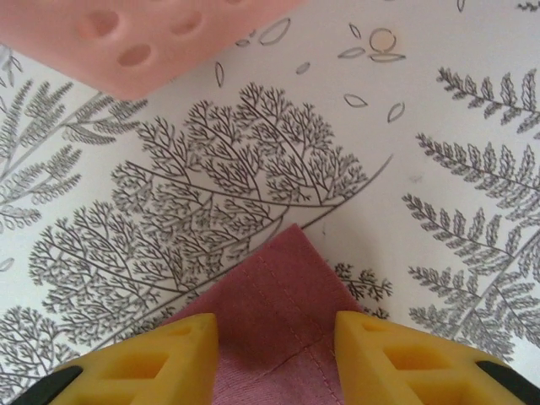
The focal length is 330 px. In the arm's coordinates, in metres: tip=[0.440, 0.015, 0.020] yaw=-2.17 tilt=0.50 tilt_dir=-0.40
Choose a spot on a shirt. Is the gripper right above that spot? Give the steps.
Shirt: pixel (283, 295)
Going straight down, the gripper lands at: (278, 323)
Error right in the picture ≈ 0.002 m
Error up in the picture ≈ 0.008 m
Picture right, in the arm's axes = (cos(yaw), sin(yaw)) = (cos(-2.17), sin(-2.17)) = (-0.564, -0.826)
Picture up, in the arm's axes = (-sin(yaw), cos(yaw)) = (0.826, -0.564)
Move = error right × picture right + error up × picture up = 0.002 × (-0.564, -0.826) + 0.008 × (0.826, -0.564) = (0.005, -0.006) m
Goal = tip + move = (0.440, 0.015) + (0.005, -0.006) = (0.445, 0.009) m
Length of the move = √(0.005² + (-0.006)²) = 0.008 m
Lined up (within 0.02 m)? 0.008 < 0.02, so yes
